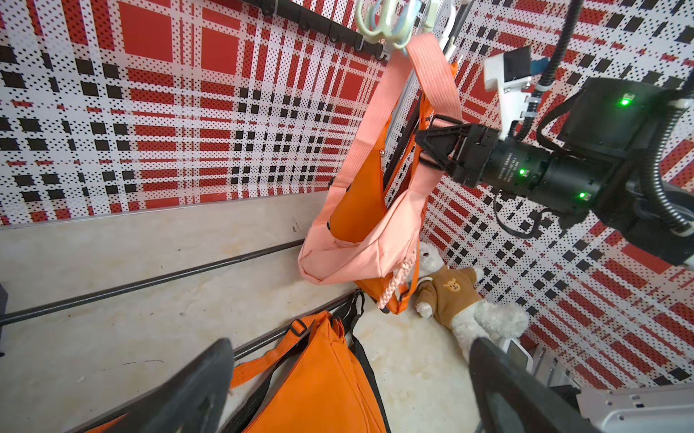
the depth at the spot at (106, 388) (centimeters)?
I'd say 31.9 cm.
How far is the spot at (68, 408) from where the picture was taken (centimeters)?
About 29.6 cm from the camera.
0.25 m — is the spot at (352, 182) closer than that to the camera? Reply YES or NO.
NO
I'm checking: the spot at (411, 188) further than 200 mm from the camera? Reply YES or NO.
YES
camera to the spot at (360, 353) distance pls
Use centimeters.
I'd estimate 44.7 cm.
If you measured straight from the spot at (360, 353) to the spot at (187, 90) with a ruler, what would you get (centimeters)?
My estimate is 59.8 cm.
